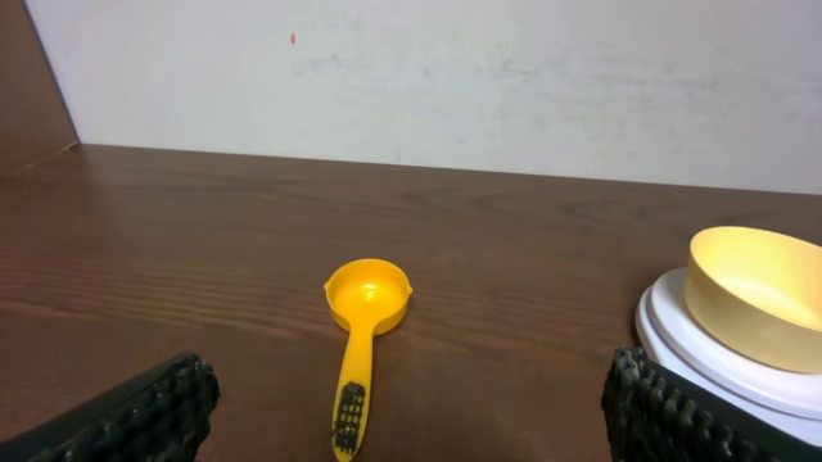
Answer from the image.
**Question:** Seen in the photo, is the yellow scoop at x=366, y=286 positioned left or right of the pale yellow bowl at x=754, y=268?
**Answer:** left

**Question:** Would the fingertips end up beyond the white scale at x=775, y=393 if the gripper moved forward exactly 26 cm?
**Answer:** yep

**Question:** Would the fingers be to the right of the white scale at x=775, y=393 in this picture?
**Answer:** nope

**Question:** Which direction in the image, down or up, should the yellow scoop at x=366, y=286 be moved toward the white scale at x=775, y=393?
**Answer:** down

